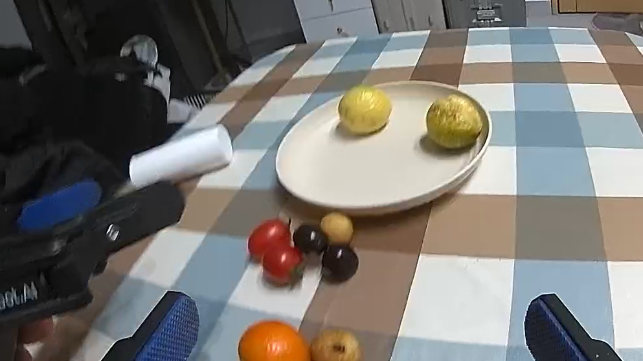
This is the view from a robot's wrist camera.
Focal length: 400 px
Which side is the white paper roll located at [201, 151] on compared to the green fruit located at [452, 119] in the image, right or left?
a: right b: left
b
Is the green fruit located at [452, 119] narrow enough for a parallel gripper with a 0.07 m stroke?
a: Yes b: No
a
